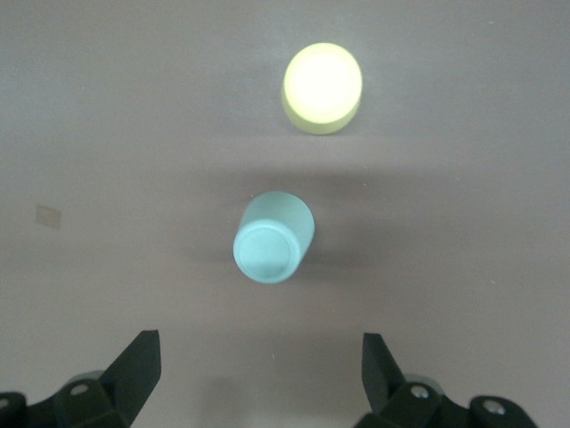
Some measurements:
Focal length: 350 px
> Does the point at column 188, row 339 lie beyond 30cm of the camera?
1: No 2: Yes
2: Yes
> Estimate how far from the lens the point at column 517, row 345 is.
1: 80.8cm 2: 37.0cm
2: 37.0cm
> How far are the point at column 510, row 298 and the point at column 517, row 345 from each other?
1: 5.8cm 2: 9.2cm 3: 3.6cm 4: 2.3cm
1: 5.8cm
